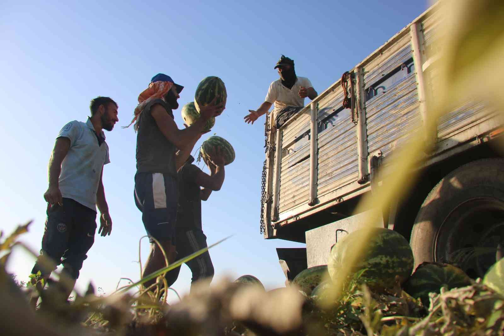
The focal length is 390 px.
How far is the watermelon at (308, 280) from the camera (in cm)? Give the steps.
Endpoints: (326, 265), (303, 292)
Physical span ≈ 23.3 cm
Apparent span = √((326 - 303)² + (292 - 265)²) = 35 px
Depth = focal length · physical span / apparent span = 390 · 23.3 / 35 = 259.6 cm
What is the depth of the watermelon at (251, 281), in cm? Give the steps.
Endpoints: (235, 280), (264, 286)
Physical span ≈ 18.2 cm
Apparent span = √((264 - 235)² + (286 - 280)²) = 30 px
Depth = focal length · physical span / apparent span = 390 · 18.2 / 30 = 236.6 cm
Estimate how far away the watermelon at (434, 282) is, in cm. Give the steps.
Endpoints: (408, 294), (459, 267)
Physical span ≈ 25.4 cm
Apparent span = √((459 - 408)² + (294 - 267)²) = 58 px
Depth = focal length · physical span / apparent span = 390 · 25.4 / 58 = 170.8 cm
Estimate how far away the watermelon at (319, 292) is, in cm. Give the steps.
Endpoints: (312, 298), (327, 283)
Physical span ≈ 9.4 cm
Apparent span = √((327 - 312)² + (298 - 283)²) = 21 px
Depth = focal length · physical span / apparent span = 390 · 9.4 / 21 = 174.6 cm
